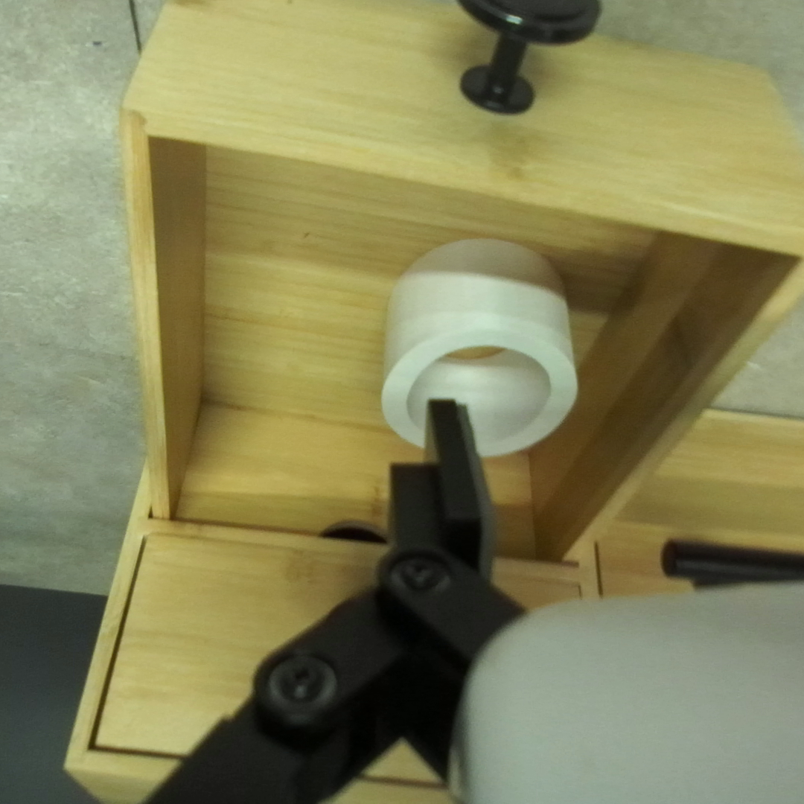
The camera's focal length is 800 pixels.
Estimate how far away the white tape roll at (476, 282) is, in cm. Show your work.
True span ≈ 5.8 cm
Edge pixels: (385, 340), (573, 353)
Span in the image = √((573 − 385)² + (353 − 340)²) = 188 px
Depth = focal length × true span ÷ span in the image = 800 × 5.8 ÷ 188 = 24.7 cm
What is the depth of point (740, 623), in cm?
7.8
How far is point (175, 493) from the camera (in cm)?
28.6
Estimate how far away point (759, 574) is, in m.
0.258
